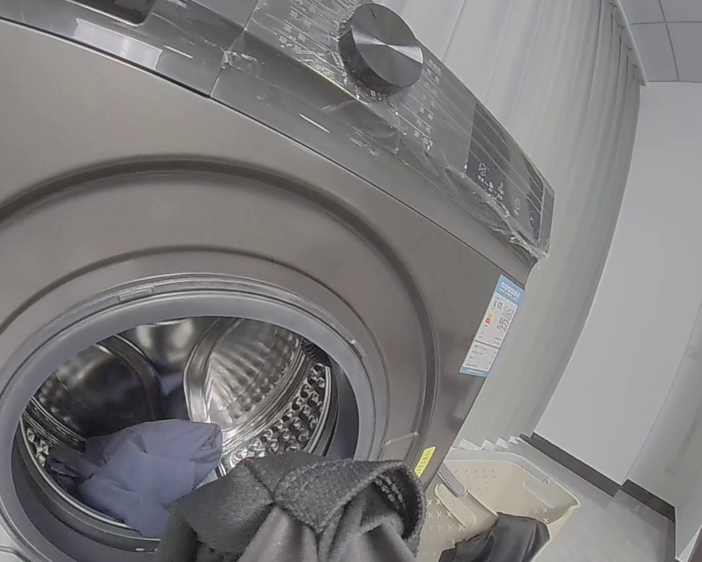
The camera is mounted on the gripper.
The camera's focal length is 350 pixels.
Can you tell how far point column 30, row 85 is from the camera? About 0.111 m.
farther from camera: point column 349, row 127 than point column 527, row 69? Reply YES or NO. NO.
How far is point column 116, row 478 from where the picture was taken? About 0.306 m.
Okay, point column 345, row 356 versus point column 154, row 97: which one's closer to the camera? Point column 154, row 97.
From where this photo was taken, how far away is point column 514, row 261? About 0.354 m.
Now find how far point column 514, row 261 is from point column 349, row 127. About 0.240 m.
